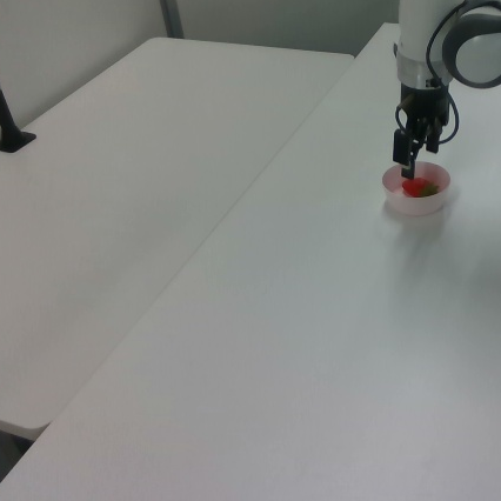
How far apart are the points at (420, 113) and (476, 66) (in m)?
0.191
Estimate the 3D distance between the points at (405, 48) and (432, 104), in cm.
9.9
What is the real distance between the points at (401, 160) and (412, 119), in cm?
6.8
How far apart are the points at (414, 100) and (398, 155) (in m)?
0.096
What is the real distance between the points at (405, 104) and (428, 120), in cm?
5.8
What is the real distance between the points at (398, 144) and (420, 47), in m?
0.161
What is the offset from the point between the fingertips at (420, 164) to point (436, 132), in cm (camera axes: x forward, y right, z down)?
-1.5, 2.6, -5.2
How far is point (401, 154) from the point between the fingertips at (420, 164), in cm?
7.0
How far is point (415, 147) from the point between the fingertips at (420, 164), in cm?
7.5
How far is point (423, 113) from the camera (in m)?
1.103
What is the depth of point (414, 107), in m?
1.101
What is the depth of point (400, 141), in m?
1.115
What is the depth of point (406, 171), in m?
1.169
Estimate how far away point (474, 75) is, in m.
0.934
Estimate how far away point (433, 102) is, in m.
1.092
